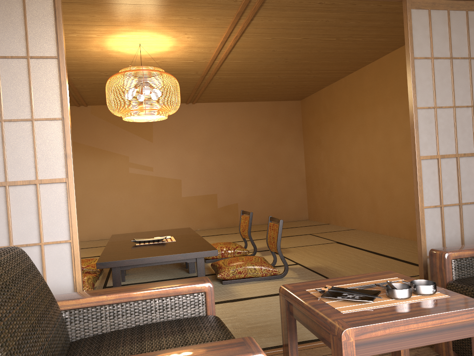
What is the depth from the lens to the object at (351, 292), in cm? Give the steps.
Opposite edges: (322, 288), (378, 294)
Real size across the line of sight ≈ 20.0 cm
Size in pixels = sqrt((378 - 322)^2 + (294 - 288)^2) = 56 px
Focal length ≈ 410 px
Distance from the camera = focal length * real size / size in pixels = 410 * 20.0 / 56 = 146.4 cm
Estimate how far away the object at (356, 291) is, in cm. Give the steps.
Opposite edges: (324, 287), (378, 294)
Real size across the line of sight ≈ 19.5 cm
Size in pixels = sqrt((378 - 324)^2 + (294 - 287)^2) = 54 px
Distance from the camera = focal length * real size / size in pixels = 410 * 19.5 / 54 = 148.1 cm
